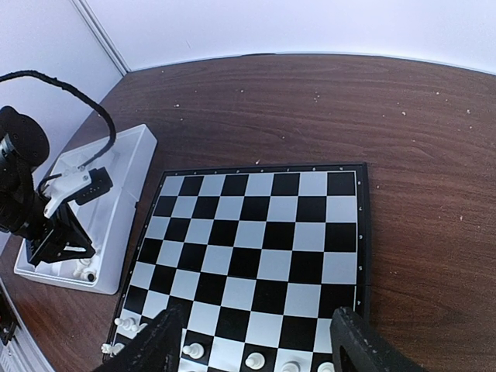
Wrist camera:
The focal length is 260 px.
Question: how much do i slide the jaws over and up or down so they're lined up on the white pawn @ <256, 360>
Answer in cm.
Answer: right by 0.2, down by 13.6

Question: Gripper pointing at the board @ <253, 249> with under 4 cm of offset from its axis?
Answer: No

Question: How much more must the gripper move forward for its fingers to be level with the white pawn @ <256, 360>, in cm?
Answer: 5.5

